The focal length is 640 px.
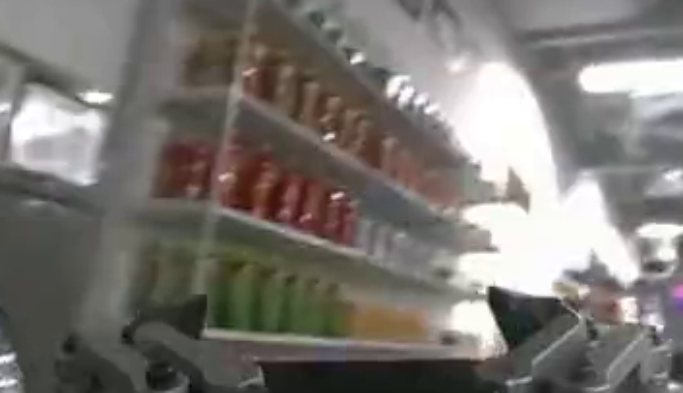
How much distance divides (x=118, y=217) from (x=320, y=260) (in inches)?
33.27

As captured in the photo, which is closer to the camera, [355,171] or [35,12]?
[35,12]

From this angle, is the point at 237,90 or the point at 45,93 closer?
the point at 45,93

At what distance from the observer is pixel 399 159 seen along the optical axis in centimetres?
294.7

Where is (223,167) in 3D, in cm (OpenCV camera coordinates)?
(-31.7, -7.9, 171.1)

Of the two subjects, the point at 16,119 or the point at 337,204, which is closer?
the point at 16,119

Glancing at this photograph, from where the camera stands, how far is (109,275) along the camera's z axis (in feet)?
5.789

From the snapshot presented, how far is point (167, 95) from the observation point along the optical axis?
180.0 centimetres

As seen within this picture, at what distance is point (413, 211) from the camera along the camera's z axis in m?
3.120

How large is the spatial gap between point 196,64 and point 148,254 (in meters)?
0.579

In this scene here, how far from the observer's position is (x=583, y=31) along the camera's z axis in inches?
222.62

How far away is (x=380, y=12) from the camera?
329.7 centimetres

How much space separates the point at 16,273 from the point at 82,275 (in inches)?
3.14

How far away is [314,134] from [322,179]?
40.9 centimetres

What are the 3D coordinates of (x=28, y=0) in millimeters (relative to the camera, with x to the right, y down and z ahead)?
(-775, -481, 1524)

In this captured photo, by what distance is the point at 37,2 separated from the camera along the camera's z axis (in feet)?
5.073

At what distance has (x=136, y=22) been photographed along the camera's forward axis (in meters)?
1.840

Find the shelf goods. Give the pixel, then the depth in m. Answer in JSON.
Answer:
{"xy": [277, 239], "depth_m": 2.044}
